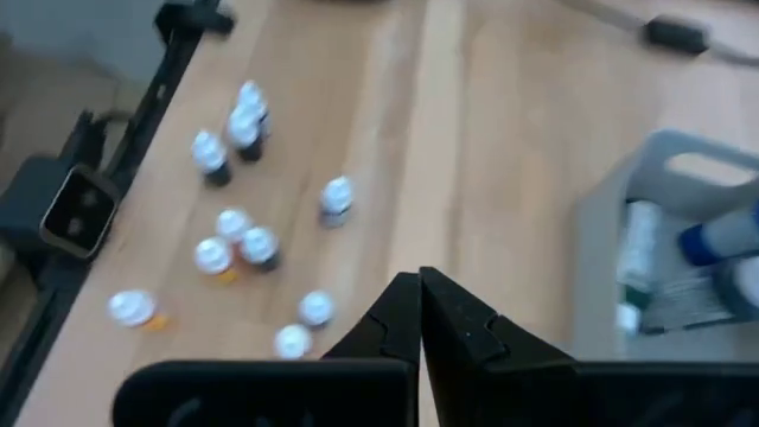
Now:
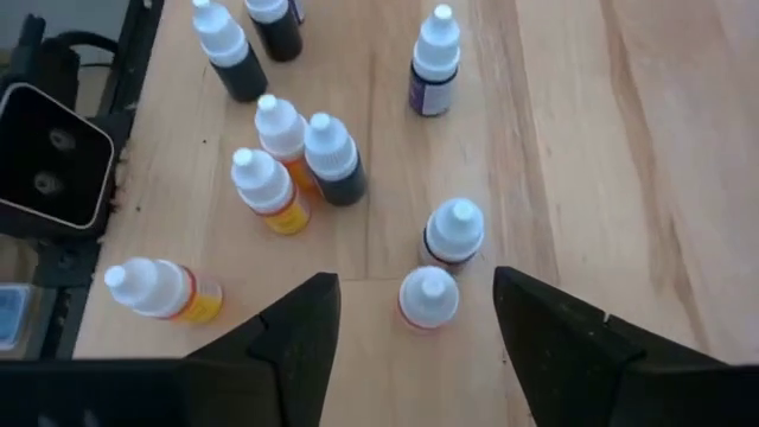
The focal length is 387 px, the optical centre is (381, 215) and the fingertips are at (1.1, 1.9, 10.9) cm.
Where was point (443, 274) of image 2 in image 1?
[299, 333]
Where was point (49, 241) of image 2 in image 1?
[55, 260]
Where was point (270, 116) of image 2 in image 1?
[227, 222]
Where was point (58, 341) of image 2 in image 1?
[46, 328]
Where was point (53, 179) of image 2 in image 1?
[79, 223]
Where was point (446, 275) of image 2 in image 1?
[300, 334]
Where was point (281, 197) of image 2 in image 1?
[222, 267]
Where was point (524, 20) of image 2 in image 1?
[409, 172]
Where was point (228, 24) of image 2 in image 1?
[214, 150]
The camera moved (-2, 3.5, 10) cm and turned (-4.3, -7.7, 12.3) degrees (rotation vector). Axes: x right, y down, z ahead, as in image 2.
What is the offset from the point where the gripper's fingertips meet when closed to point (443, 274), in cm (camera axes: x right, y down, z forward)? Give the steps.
Same point in image 1: (299, 333)
Lens distortion: small
Corrected for the turn = (299, 333) rotated by (4.3, 7.7, -12.3) degrees = (376, 309)
Disparity in x = 376 - 443 = -67 px
Pixels from centre = 376 - 381 = -5 px
Depth = (focal length * move right - pixels from centre * move ahead) / disparity = (387 * (-2) - (-5) * 10) / (-67) = (-774 - (-50)) / (-67) = -724 / (-67) = 10.8 cm
Right of the camera = (x - centre x) * depth / focal length = (443 - 381) * 10.8 / 387 = 1.7 cm
Down from the camera = (y - centre y) * depth / focal length = (274 - 215) * 10.8 / 387 = 1.6 cm
Offset = (right, down, depth) - fingertips = (1.7, 1.6, 10.8) - (1.1, 1.9, 10.9) = (0.6, -0.3, -0.1) cm
Would the fingertips close on that exact spot? yes
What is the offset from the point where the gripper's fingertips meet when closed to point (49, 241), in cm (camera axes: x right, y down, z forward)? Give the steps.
Same point in image 1: (55, 260)
Lens distortion: small
Corrected for the turn = (55, 260) rotated by (4.3, 7.7, -12.3) degrees = (150, 284)
Disparity in x = 150 - 49 = 101 px
Pixels from centre = 150 - 381 = -231 px
Depth = (focal length * move right - pixels from centre * move ahead) / disparity = (387 * (-2) - (-231) * 10) / 101 = (-774 - (-2310)) / 101 = 1536 / 101 = 15.2 cm
Right of the camera ≈ -13.3 cm
Down from the camera ≈ 1.0 cm
Offset = (right, down, depth) - fingertips = (-13.3, 1.0, 15.2) - (1.1, 1.9, 10.9) = (-14.4, -0.9, 4.3) cm
Would the fingertips close on that exact spot? no
